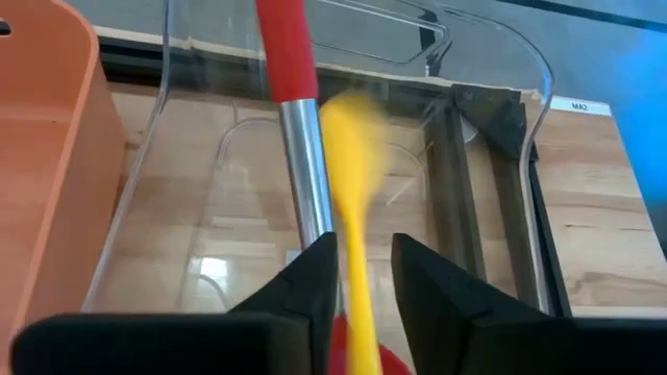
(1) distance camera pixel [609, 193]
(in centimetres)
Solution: Roughly 26 centimetres.
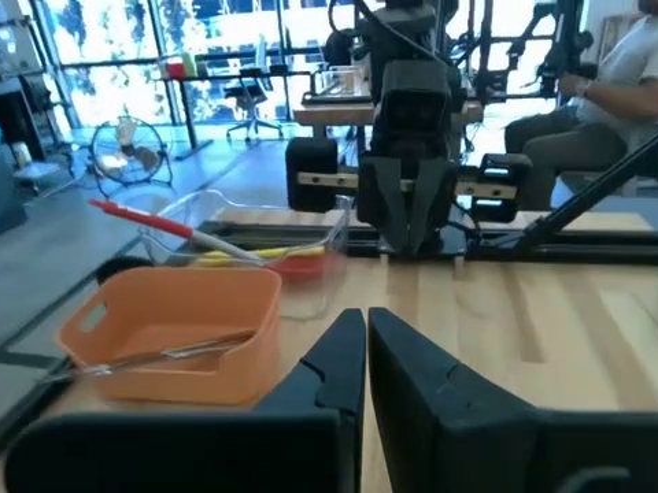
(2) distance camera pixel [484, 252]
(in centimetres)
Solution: Roughly 64 centimetres.
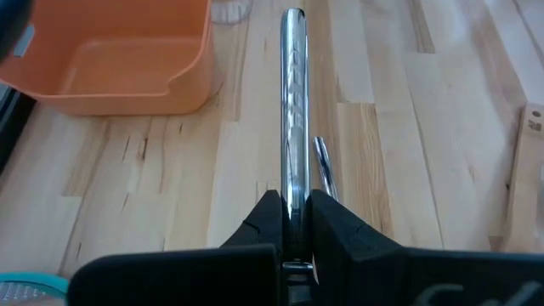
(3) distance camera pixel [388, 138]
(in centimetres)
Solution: Roughly 30 centimetres.
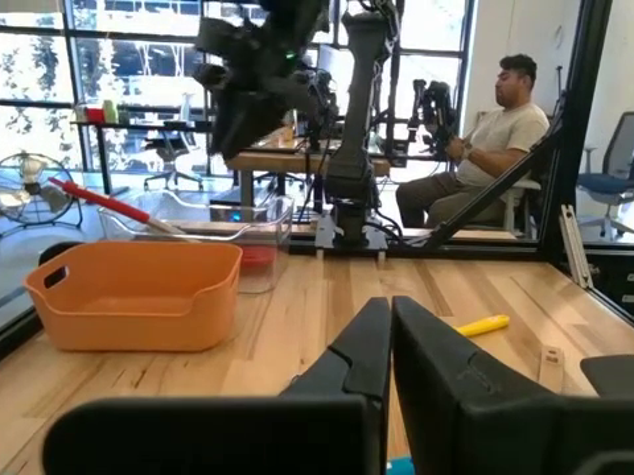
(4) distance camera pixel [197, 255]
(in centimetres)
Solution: Roughly 56 centimetres.
